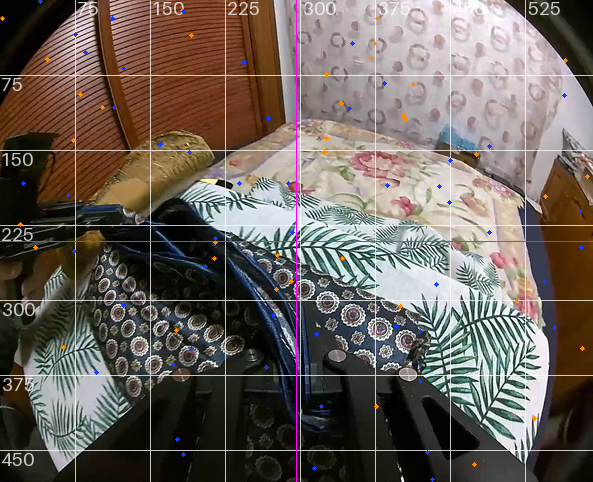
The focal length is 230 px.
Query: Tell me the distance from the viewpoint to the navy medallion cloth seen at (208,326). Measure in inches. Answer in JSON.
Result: {"answer_in": 6.0}
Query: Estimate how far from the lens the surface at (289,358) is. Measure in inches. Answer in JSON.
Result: {"answer_in": 3.7}
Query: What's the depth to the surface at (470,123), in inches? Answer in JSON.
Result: {"answer_in": 42.5}
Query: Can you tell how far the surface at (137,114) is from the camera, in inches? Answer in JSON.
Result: {"answer_in": 22.4}
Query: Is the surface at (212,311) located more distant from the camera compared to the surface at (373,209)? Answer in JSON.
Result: {"answer": false}
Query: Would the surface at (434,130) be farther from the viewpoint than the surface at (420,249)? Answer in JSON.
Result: {"answer": true}
